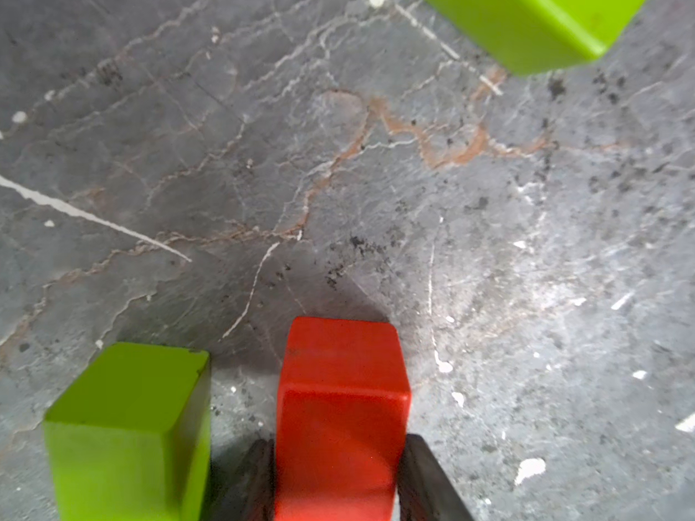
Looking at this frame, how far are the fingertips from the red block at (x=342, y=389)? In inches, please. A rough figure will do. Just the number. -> 1
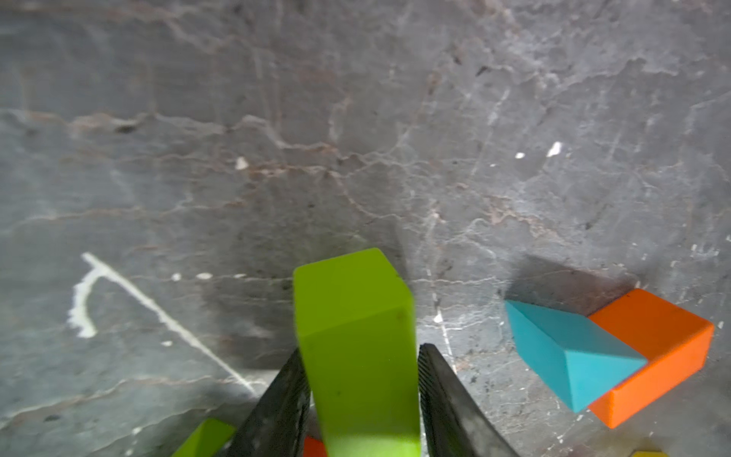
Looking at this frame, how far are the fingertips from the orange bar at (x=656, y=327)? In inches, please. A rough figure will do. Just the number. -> 5
